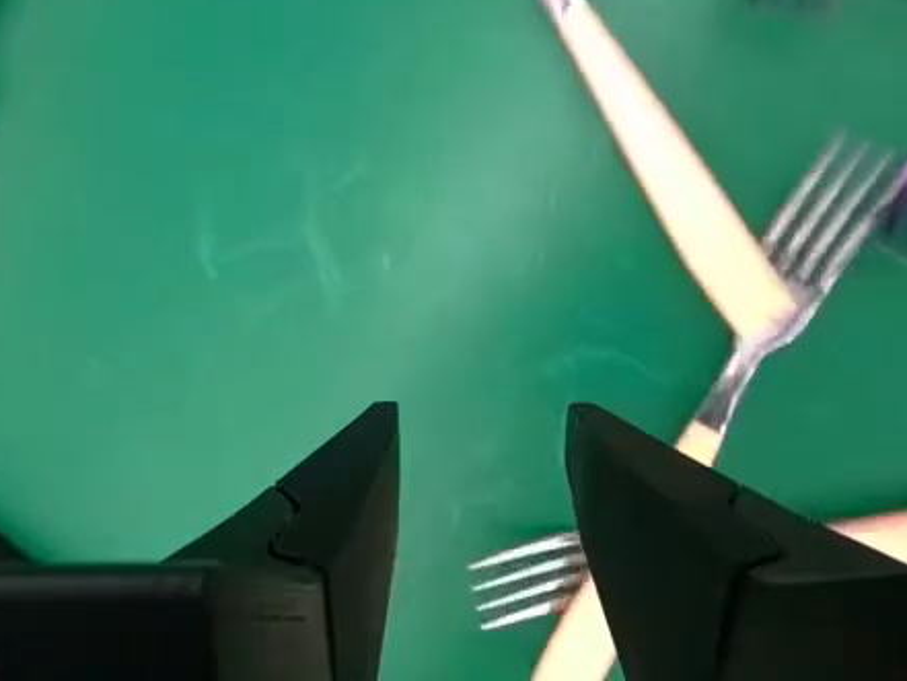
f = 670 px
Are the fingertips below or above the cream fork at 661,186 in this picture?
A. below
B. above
A
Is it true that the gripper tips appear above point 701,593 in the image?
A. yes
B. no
A
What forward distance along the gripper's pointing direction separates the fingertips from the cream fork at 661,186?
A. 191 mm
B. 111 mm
B
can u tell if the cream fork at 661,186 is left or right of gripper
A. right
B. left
A
